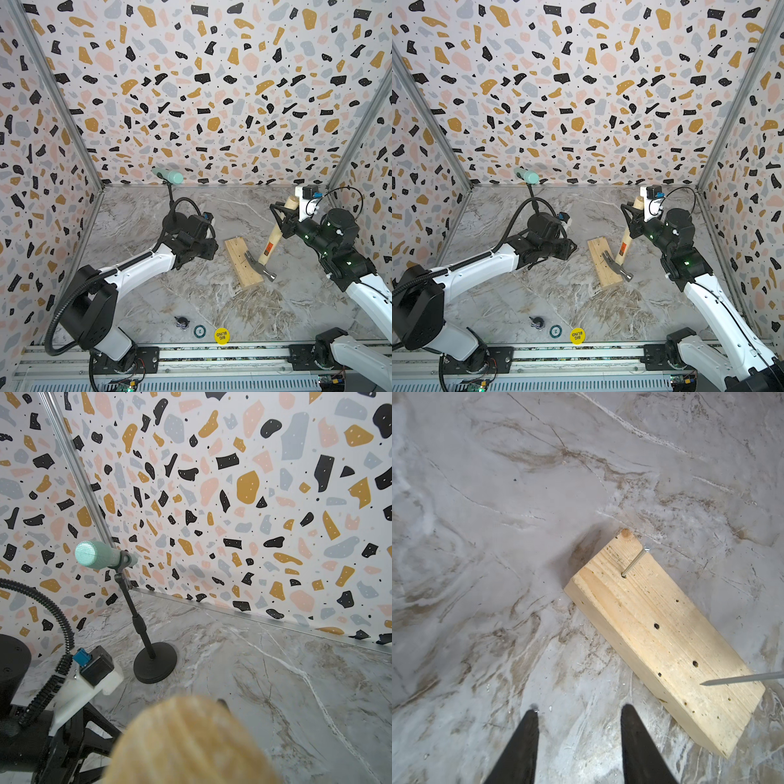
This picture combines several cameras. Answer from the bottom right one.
Q: Is the block @ (x=669, y=650) leftward or rightward of the gripper?
A: Right.
Q: Tell me the along-axis distance from the gripper's tips to the block @ (x=669, y=650). In inches, please.
A: Around 3.6 in.
